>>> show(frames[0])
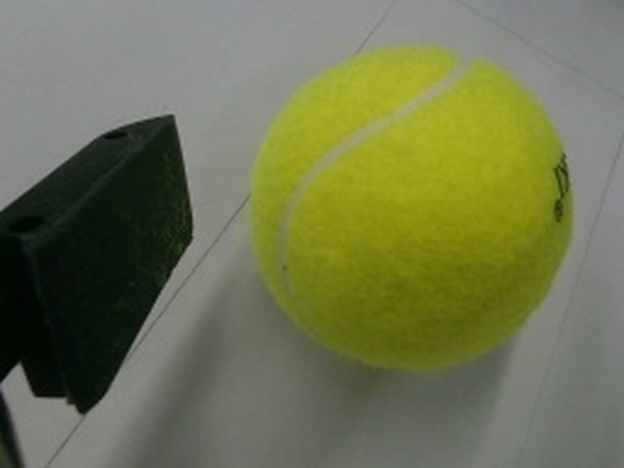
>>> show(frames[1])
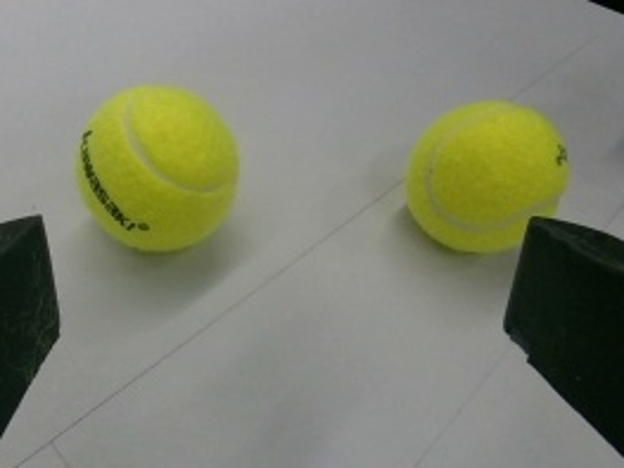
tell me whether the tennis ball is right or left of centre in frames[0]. right
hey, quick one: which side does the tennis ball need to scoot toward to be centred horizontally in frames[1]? right
